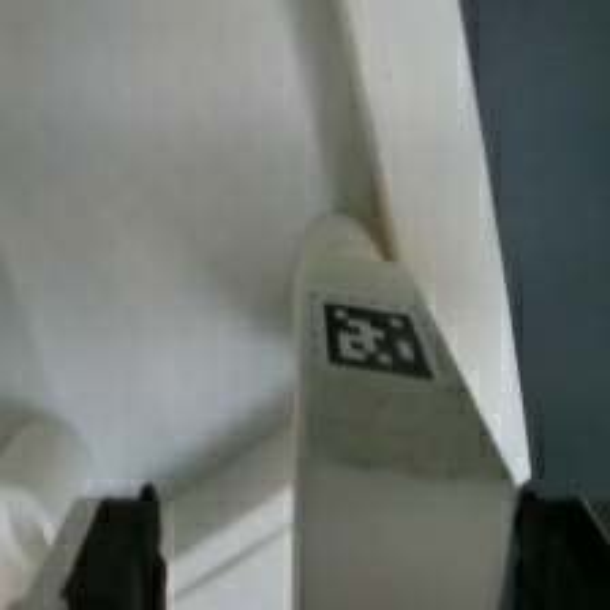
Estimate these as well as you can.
<question>How much distance lies between the spot at pixel [186, 360] and the spot at pixel [9, 450], point to point?
A) 65 millimeters
B) 263 millimeters
C) 528 millimeters
D) 131 millimeters</question>
<answer>A</answer>
<question>Camera distance of the spot at pixel [113, 69]?
A) 135 millimeters
B) 78 millimeters</question>
<answer>A</answer>
<question>Estimate depth: the spot at pixel [9, 450].
A) 243 millimeters
B) 152 millimeters</question>
<answer>B</answer>
<question>distance the spot at pixel [273, 83] and the spot at pixel [211, 360]
A) 36 millimeters
B) 58 millimeters</question>
<answer>B</answer>
<question>Where along the depth axis is the spot at pixel [211, 360], counting from the camera?
A) 74 millimeters
B) 151 millimeters</question>
<answer>B</answer>
